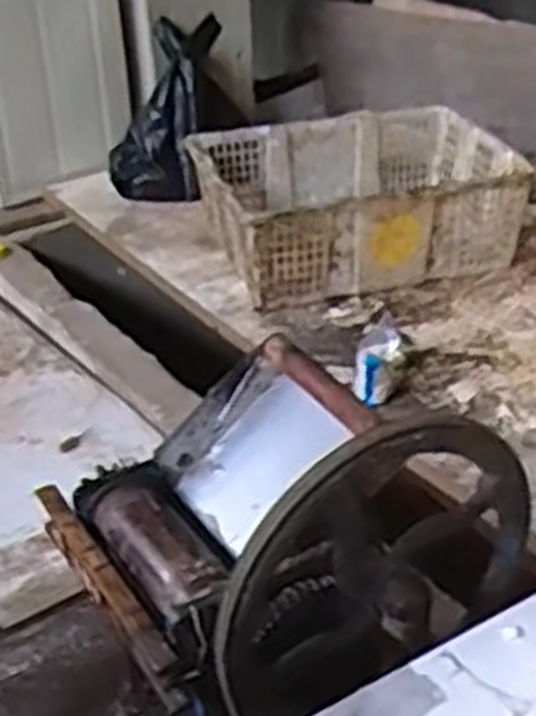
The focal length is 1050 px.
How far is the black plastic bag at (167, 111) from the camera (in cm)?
185.3
